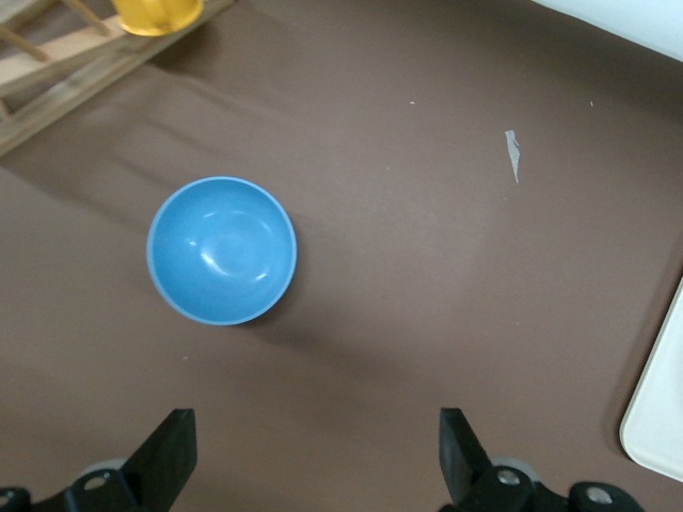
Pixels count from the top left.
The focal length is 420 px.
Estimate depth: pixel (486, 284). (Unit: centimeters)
42.7

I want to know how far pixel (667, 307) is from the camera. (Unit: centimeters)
42.7

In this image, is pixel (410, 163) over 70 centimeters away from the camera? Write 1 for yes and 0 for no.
0

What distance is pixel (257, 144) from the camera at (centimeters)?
42.5

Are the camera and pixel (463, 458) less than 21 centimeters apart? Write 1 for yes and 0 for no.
1

